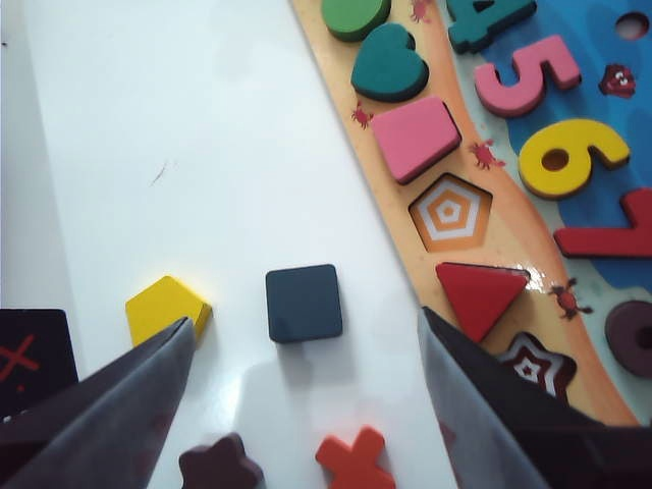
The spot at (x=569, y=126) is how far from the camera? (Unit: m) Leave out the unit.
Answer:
0.185
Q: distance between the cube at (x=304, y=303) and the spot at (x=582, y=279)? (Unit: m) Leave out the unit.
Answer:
0.113
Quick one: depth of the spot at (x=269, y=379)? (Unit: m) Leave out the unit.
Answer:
0.208
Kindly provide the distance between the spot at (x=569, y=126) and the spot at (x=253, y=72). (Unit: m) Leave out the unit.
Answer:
0.153
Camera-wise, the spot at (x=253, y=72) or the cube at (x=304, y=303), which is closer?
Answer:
cube at (x=304, y=303)
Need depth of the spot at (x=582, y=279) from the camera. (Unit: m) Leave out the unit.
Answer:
0.184
